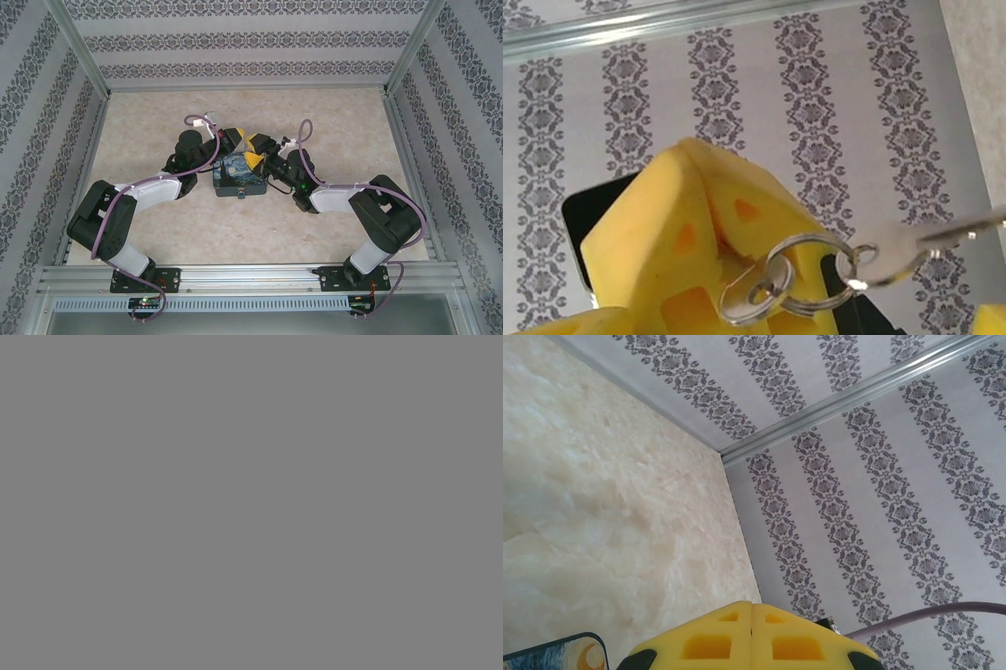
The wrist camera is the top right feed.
**Would the gripper still be short of the small silvery key at [754, 288] after advancing 2.1 centimetres in the direction it points?**
No

**Does the direction the gripper faces take it within 2 centimetres of the small silvery key at [754, 288]?**
Yes

